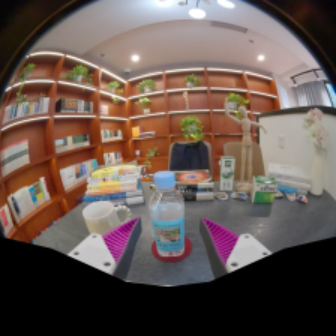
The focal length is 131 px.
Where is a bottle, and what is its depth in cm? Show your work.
Location: (168, 213)
Opposite edges: (150, 213), (183, 213)
Apparent span = 183 - 150 = 33 px
Real span ≈ 5.0 cm
Depth = focal length · real span / apparent span = 131 · 5.0 / 33 = 19.8 cm
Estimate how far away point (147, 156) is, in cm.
260.8
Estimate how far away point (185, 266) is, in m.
0.188
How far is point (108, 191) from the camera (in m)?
0.434
